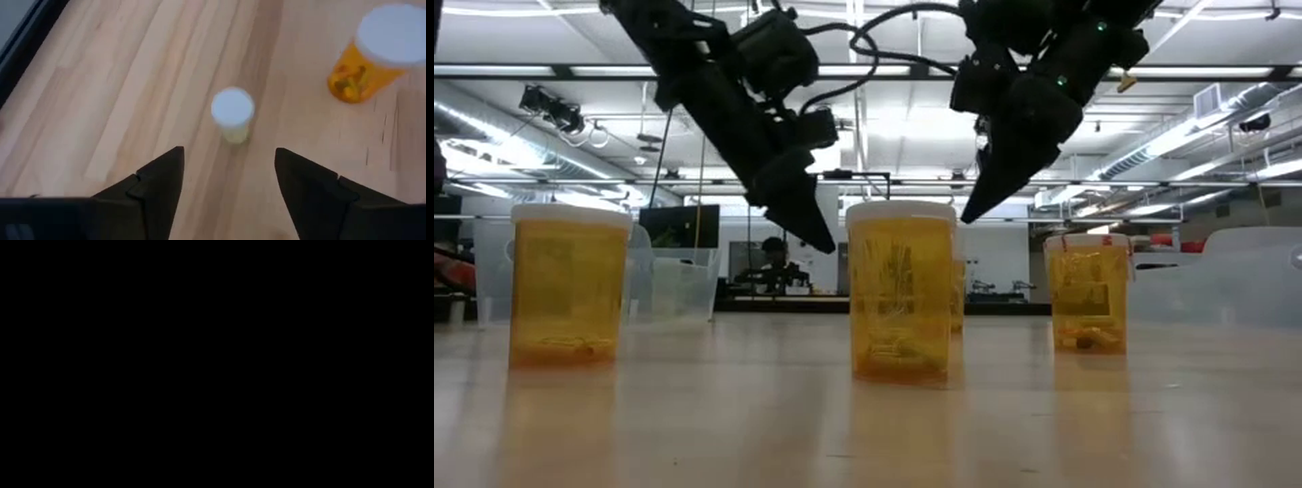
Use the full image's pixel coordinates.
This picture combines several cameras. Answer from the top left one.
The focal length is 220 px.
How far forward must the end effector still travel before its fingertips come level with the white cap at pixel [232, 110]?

1.4 in forward.

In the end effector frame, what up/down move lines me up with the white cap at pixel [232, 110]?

I'd say 0.6 in up.

